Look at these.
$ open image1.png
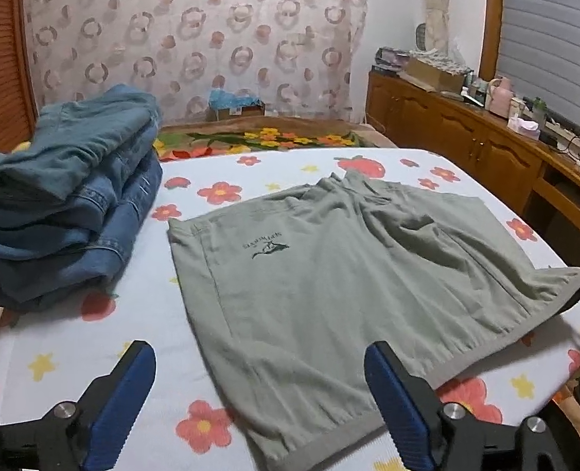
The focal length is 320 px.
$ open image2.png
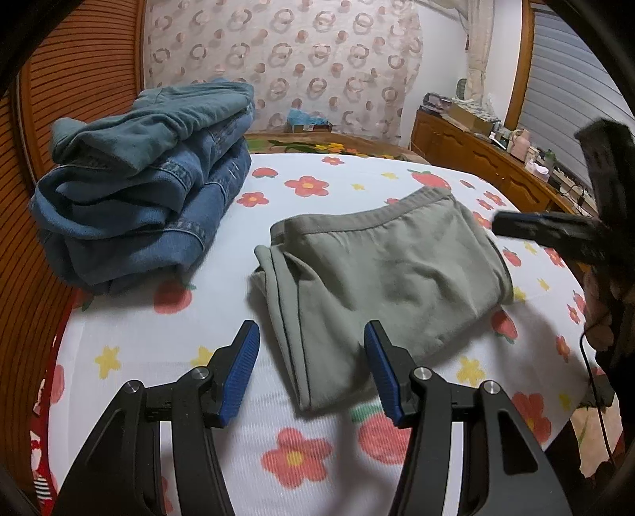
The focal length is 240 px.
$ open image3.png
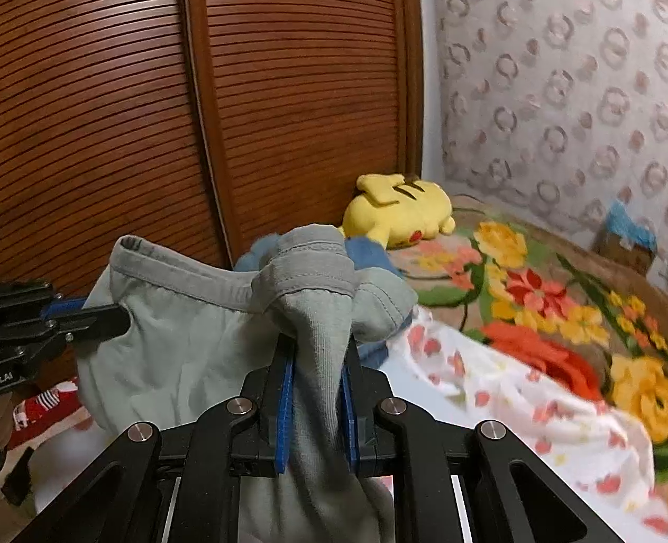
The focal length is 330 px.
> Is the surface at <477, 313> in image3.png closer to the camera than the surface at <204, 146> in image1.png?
Yes
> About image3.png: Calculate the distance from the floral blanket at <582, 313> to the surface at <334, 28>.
104.8 cm
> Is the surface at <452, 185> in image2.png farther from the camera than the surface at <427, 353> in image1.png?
Yes
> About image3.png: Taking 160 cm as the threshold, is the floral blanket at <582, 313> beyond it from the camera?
No
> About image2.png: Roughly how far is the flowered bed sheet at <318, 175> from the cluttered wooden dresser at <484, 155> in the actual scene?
156.4 cm
